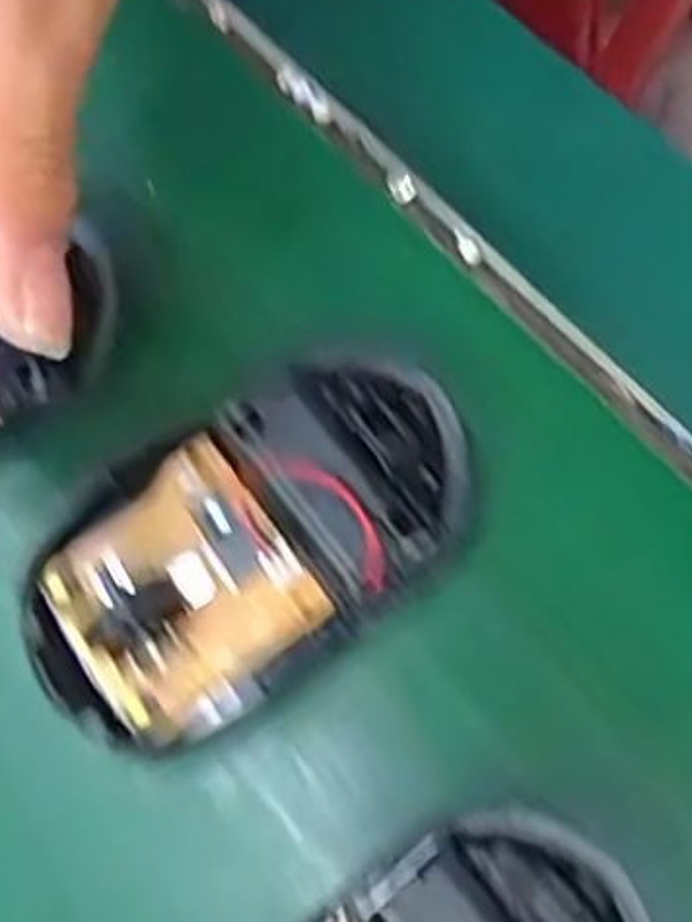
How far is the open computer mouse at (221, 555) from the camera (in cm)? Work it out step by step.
Endpoints: (45, 692), (444, 391)
Real size ≈ 10.5 cm
Apparent size = √((444 − 45)² + (692 − 391)²) = 500 px
Focal length ≈ 1170 px
Distance from the camera = focal length × real size ÷ apparent size = 1170 × 10.5 ÷ 500 = 24.6 cm
